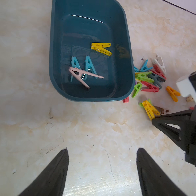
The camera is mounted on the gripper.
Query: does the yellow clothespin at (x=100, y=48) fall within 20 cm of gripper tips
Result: No.
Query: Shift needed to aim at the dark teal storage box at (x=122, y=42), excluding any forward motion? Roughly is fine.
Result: 5 cm to the right, 7 cm up.
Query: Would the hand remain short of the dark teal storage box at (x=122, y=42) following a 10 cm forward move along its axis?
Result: Yes.
